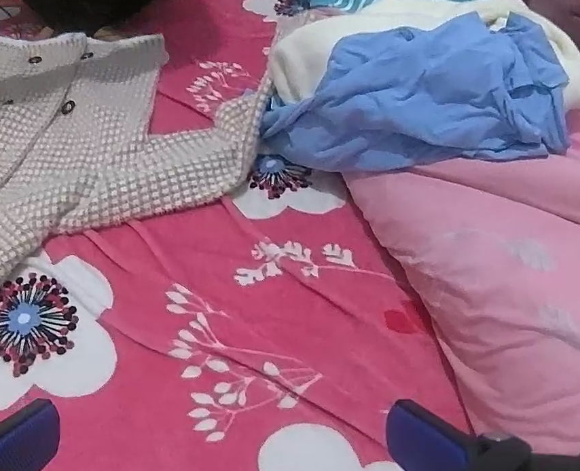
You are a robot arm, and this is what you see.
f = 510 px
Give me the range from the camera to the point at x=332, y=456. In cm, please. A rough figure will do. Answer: 45 cm
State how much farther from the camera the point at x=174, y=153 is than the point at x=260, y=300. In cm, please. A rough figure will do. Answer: 8 cm
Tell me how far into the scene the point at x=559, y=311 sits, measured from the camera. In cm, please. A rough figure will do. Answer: 42 cm
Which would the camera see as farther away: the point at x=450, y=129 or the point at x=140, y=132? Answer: the point at x=140, y=132
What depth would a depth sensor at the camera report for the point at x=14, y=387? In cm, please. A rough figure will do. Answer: 44 cm
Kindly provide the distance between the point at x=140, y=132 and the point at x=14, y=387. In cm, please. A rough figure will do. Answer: 37 cm
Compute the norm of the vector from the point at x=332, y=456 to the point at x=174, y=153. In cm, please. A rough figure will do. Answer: 40 cm
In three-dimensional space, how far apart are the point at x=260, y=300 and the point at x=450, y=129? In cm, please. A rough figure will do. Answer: 28 cm
